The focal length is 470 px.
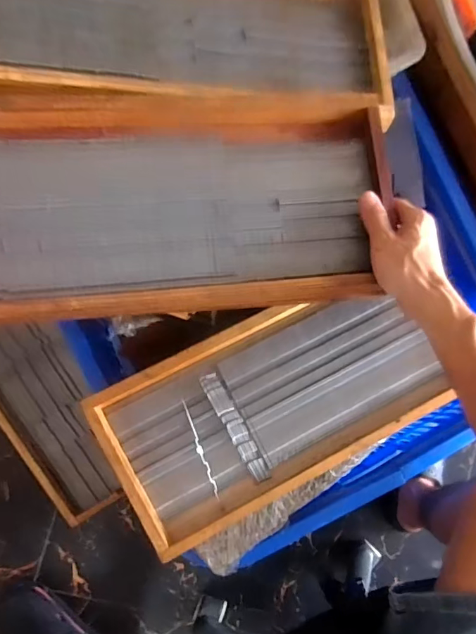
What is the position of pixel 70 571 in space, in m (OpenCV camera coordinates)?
(-0.324, 0.510, 0.909)

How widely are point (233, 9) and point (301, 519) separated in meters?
0.593

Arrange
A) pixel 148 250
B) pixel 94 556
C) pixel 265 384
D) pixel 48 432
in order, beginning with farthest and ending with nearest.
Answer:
pixel 94 556 > pixel 48 432 > pixel 265 384 > pixel 148 250

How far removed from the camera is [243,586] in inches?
34.88

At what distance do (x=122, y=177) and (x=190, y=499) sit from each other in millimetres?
342

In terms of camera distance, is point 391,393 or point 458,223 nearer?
point 391,393

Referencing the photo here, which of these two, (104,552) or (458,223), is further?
(104,552)

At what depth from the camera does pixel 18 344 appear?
82.7cm

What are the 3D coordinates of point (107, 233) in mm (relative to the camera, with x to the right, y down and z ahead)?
(-117, -70, 501)

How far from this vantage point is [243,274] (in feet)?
1.580

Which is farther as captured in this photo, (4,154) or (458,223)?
(458,223)

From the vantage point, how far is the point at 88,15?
582 millimetres

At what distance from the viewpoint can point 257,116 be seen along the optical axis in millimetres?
530

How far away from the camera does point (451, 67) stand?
635mm

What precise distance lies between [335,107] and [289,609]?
2.899 feet

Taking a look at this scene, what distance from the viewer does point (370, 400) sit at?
1.778 ft

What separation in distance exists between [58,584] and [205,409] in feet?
2.076

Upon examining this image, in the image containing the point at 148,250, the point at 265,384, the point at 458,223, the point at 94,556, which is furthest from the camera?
the point at 94,556

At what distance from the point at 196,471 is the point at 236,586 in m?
0.519

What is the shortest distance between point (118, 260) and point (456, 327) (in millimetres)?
323

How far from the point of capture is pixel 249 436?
53.9 cm

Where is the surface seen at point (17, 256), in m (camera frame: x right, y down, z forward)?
(-0.190, -0.044, 0.485)

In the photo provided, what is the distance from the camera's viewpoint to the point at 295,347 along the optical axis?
0.565 meters
